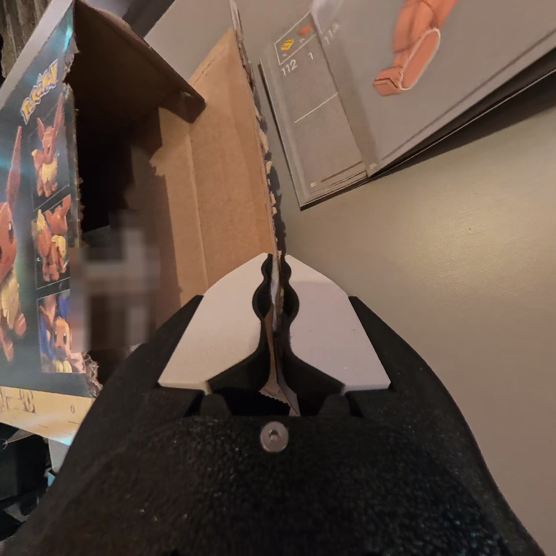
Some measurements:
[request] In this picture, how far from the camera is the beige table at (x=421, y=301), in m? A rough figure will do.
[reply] 0.14 metres
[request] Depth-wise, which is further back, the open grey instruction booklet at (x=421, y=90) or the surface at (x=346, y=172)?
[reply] the surface at (x=346, y=172)
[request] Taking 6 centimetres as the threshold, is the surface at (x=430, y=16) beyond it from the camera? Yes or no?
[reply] yes
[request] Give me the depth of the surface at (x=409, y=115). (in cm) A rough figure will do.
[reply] 12 centimetres
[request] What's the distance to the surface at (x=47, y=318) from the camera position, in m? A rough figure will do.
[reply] 0.14 metres
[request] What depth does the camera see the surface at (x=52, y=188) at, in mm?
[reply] 139 millimetres
